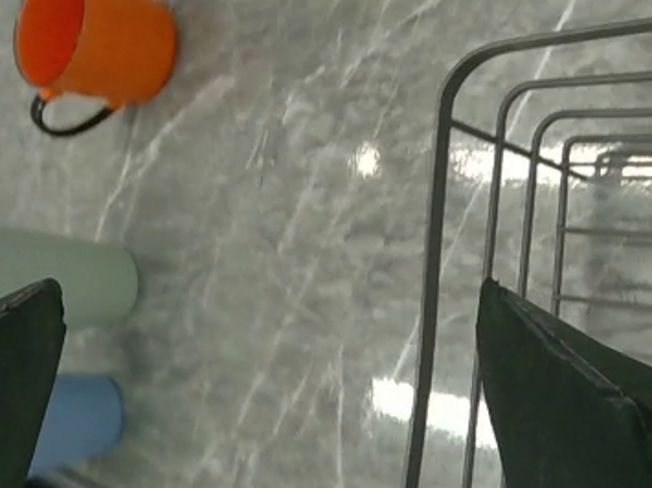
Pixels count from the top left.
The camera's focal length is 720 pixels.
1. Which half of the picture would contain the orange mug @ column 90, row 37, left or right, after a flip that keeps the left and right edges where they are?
Left
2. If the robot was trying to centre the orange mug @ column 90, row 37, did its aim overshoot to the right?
Yes
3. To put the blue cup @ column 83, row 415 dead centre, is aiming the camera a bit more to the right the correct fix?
No
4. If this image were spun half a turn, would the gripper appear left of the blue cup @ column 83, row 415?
Yes
